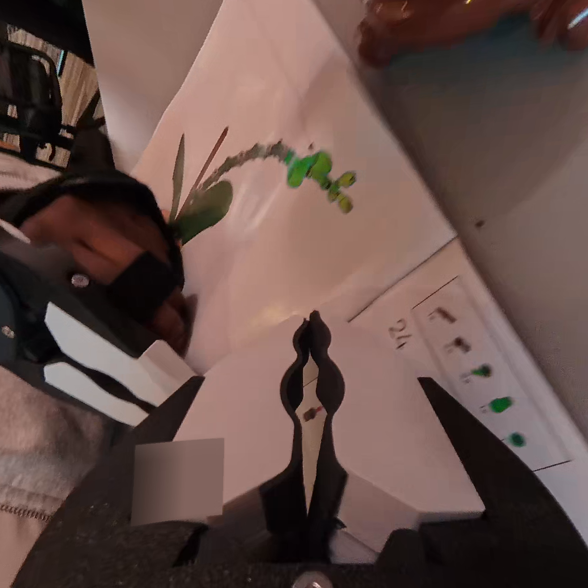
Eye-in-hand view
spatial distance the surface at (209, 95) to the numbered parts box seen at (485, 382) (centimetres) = 21.3
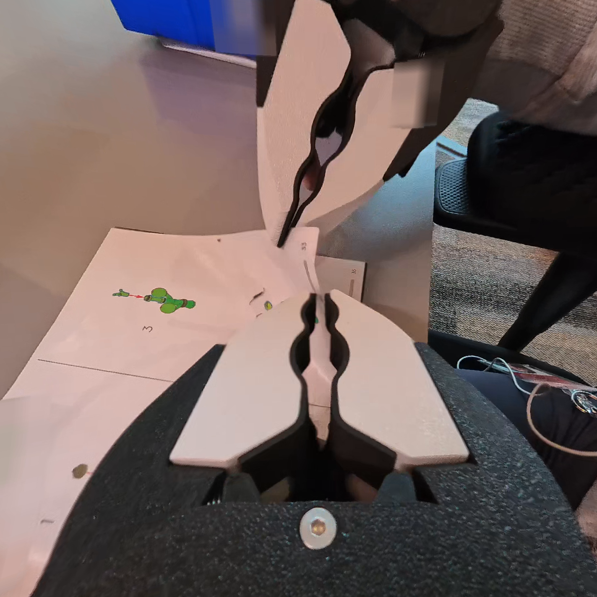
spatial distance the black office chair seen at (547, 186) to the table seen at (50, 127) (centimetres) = 39.4
